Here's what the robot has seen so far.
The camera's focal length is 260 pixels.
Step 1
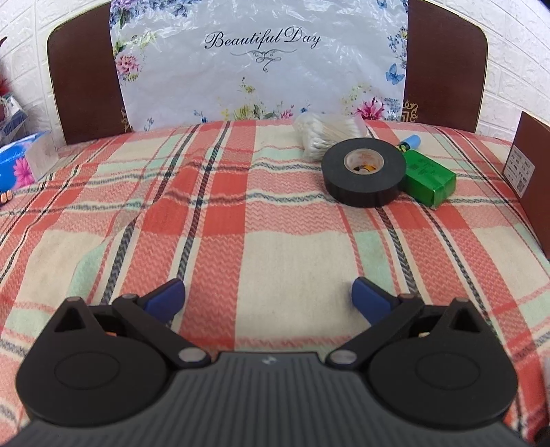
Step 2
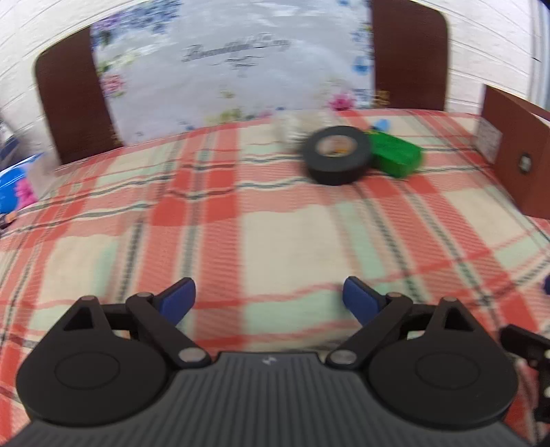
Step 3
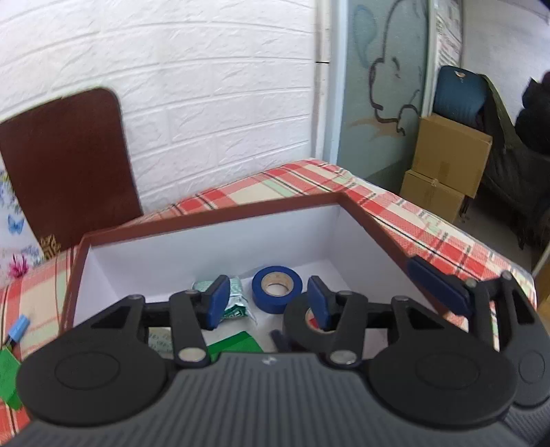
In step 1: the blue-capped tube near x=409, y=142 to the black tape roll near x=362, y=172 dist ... 11.9 centimeters
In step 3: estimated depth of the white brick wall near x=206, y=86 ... 39.3 centimeters
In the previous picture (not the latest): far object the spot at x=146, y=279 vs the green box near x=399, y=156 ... the green box near x=399, y=156
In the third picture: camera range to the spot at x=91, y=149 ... 29.4 centimeters
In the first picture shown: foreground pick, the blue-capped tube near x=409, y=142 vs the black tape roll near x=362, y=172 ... the black tape roll
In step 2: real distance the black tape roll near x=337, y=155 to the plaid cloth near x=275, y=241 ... 10.3 centimeters
